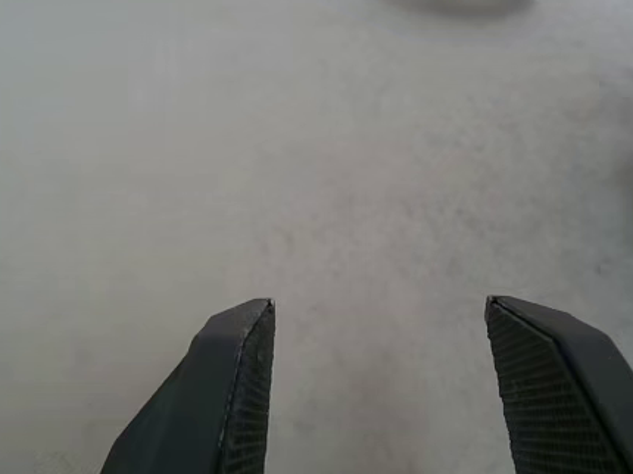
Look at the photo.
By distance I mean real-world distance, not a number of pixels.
Between pixel (128,234) and pixel (327,146), what's the distance? Around 6.1 cm
Checking: how far is pixel (164,293) from my camera right now? Around 12.7 cm
Between pixel (540,180) and pixel (402,0), what's the distance? Around 10.4 cm
What depth does the camera see pixel (409,94) at? Around 18.6 cm
From where this photo was taken, how far away is pixel (540,180)? Around 16.4 cm
is pixel (327,146) closer than 30 cm to the camera
(yes/no) Yes
How far back from the lens is pixel (402,0)? Around 22.9 cm
